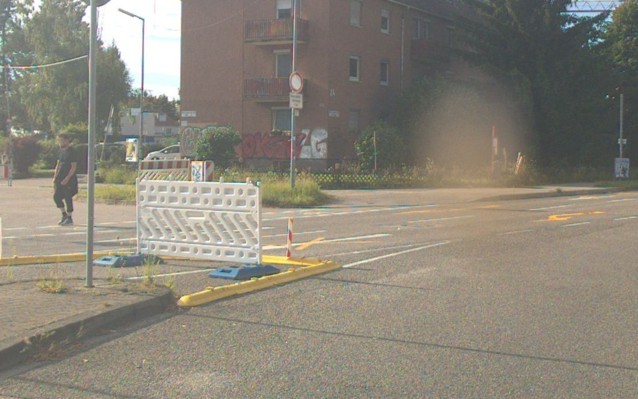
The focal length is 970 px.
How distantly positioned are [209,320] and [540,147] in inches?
1840

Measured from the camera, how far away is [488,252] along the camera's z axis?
14892 mm

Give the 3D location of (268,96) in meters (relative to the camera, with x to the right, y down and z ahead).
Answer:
(-2.51, -4.94, 48.48)

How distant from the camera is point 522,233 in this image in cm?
1844

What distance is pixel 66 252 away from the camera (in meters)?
14.7

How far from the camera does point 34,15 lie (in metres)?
70.8

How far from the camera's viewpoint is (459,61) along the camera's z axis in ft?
178

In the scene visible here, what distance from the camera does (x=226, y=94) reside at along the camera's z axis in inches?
2017

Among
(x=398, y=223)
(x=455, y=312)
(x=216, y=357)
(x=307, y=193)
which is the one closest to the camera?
(x=216, y=357)

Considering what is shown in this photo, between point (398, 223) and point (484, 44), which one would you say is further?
point (484, 44)

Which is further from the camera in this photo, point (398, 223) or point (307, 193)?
point (307, 193)

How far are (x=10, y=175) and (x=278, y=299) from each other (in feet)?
123

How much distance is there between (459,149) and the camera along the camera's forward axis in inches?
1920

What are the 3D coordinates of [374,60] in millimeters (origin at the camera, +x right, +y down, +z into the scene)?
(3016, -7135, 51960)

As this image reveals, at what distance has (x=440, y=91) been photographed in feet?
163

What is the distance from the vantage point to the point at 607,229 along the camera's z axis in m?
19.7

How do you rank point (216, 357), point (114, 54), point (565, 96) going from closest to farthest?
1. point (216, 357)
2. point (565, 96)
3. point (114, 54)

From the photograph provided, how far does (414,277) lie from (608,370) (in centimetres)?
517

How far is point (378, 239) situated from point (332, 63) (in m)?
32.1

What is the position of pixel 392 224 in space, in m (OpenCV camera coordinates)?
(1.57, 0.52, 20.66)

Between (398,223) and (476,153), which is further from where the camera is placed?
(476,153)

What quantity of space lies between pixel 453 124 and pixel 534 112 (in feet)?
17.1

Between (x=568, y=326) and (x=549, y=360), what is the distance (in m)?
1.53
